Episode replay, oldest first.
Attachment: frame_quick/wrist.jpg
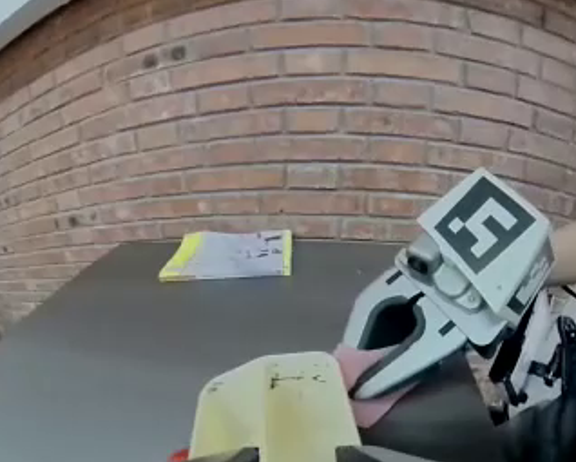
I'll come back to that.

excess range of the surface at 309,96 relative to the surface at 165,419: 355 mm.
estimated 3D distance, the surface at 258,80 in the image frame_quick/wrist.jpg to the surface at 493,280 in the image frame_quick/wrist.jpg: 603 mm.
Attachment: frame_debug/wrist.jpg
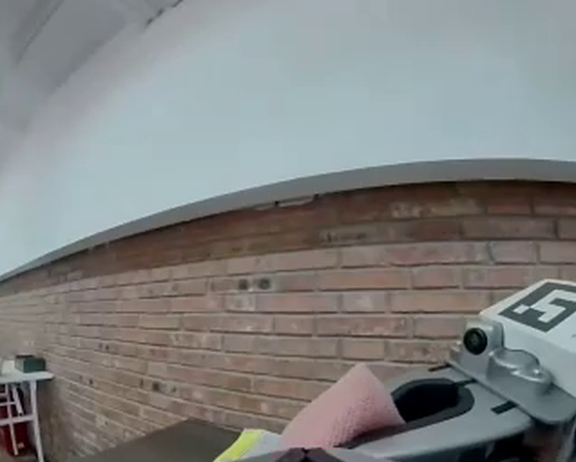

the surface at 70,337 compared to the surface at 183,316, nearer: The surface at 183,316.
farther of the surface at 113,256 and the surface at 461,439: The surface at 113,256.
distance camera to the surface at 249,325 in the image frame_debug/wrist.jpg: 772 mm.
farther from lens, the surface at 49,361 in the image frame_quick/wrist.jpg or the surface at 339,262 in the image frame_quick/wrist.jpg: The surface at 339,262 in the image frame_quick/wrist.jpg.
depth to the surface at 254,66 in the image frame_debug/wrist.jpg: 904 mm.
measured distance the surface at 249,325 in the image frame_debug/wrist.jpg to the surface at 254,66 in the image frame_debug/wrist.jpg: 841 mm.
